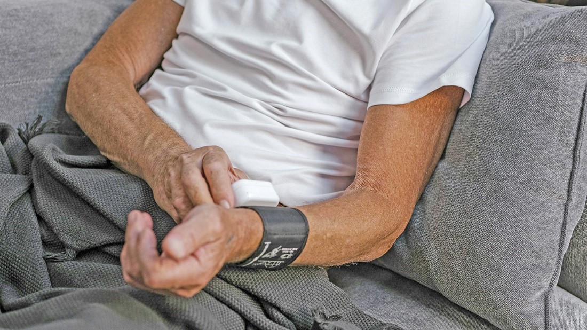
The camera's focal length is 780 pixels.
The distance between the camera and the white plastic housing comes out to 1.08 m.
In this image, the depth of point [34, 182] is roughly 1.23 m.
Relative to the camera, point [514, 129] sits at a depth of 1.24 m.
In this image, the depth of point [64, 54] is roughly 1.51 m.
